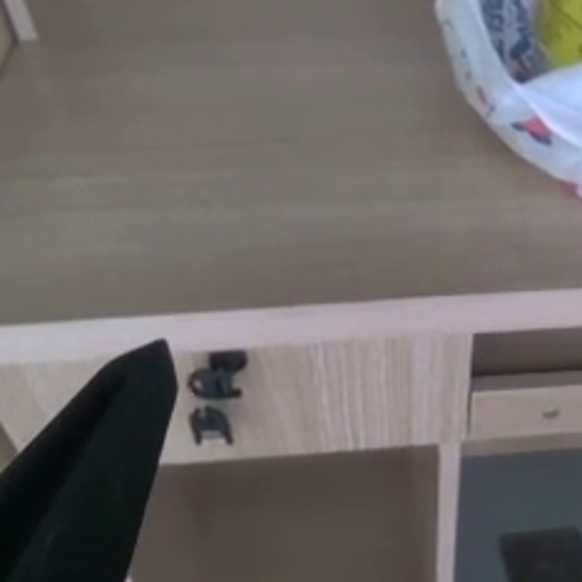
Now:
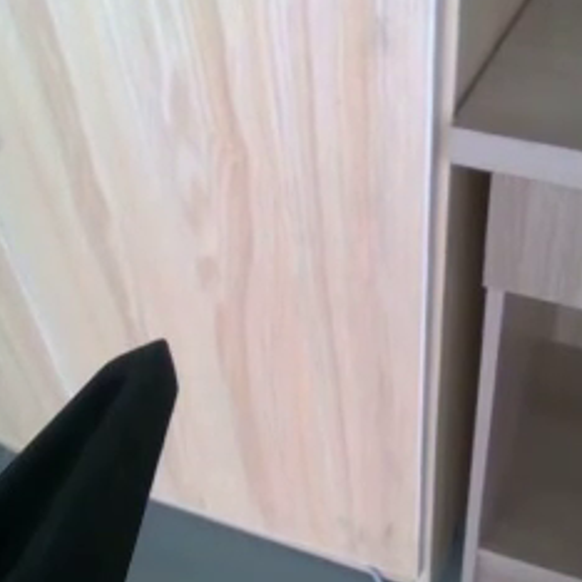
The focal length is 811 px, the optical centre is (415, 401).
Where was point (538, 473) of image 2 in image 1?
[240, 577]
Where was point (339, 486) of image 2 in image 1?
out of view
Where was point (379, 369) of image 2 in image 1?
out of view
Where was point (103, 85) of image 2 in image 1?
out of view
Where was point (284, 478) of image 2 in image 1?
out of view
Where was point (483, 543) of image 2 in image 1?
out of view
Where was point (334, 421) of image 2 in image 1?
out of view
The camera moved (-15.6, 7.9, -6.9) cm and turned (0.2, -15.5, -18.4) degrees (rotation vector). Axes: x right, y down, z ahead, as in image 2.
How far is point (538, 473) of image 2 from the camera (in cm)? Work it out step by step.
Match in image 1: (240, 577)
Lens distortion: small
Without the rotation = (240, 577) rotated by (-0.2, 15.5, 18.4) degrees = (413, 547)
Disparity in x = 413 - 538 = -125 px
Pixels from centre = 413 - 415 = -2 px
Depth = (focal length * move right - pixels from centre * move ahead) / disparity = (811 * (-15.6) - (-2) * (-6.9)) / (-125) = (-12651.6 - 13.8) / (-125) = -12665.4 / (-125) = 101.3 cm
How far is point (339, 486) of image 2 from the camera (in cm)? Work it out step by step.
Match in image 1: out of view, so can't triangulate
Depth by eye: about 85.7 cm
